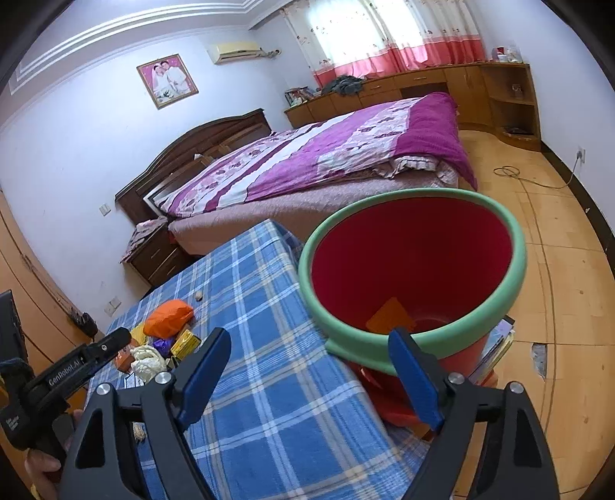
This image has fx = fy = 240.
The estimated depth of the orange scrap at (390, 319) from the camera is 40 cm.
Between point (345, 214) and point (247, 132), the lens is nearest to point (345, 214).
The estimated depth of point (429, 112) from the camera is 82 cm.
